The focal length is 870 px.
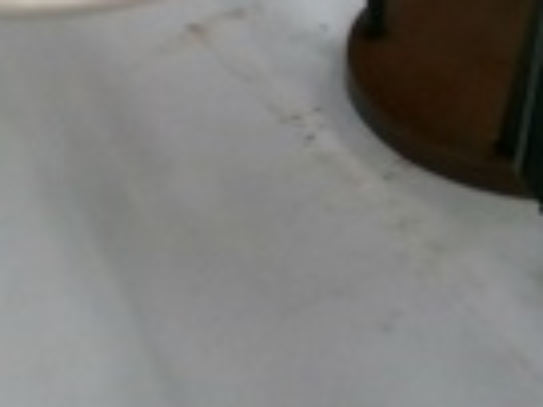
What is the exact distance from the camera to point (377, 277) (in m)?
0.235

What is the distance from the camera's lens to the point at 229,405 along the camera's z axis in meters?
0.209

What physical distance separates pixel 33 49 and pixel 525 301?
186 mm

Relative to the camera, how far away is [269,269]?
237 millimetres

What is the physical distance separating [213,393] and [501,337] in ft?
0.230

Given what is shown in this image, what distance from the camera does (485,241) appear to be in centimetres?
24.4

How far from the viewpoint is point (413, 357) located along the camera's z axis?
21.8 centimetres

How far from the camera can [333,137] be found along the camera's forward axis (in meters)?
0.274

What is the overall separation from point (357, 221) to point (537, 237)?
0.152 feet

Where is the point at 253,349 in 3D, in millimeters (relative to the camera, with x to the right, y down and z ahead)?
(-5, 35, 219)

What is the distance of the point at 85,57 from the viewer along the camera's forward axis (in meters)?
0.304

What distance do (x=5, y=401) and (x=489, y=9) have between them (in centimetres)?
20.1

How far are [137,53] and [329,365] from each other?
0.142 metres

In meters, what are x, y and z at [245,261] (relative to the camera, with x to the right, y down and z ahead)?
(-0.008, 0.015, 0.239)

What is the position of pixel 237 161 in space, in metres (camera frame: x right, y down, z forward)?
(-0.011, -0.013, 0.266)

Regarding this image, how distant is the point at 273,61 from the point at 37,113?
0.272ft

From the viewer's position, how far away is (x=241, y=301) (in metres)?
0.229

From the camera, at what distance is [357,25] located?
29.6 cm
